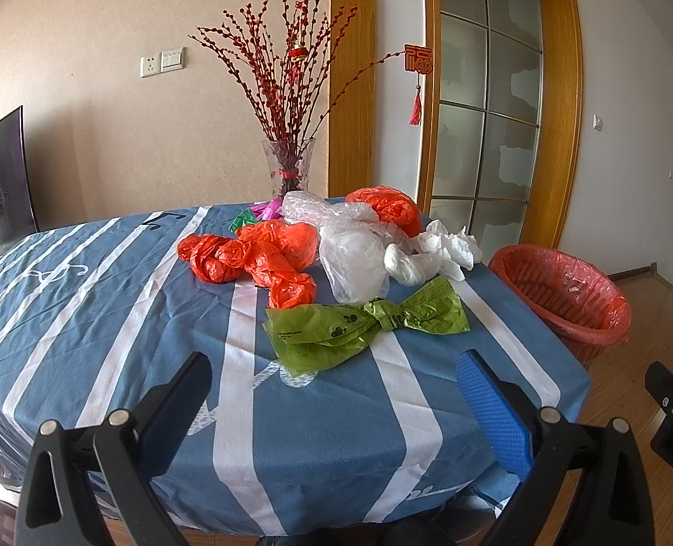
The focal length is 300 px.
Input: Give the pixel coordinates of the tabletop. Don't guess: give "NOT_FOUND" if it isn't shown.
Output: x=97, y=304
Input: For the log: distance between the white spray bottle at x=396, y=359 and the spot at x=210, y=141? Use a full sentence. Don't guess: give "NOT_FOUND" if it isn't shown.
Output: NOT_FOUND
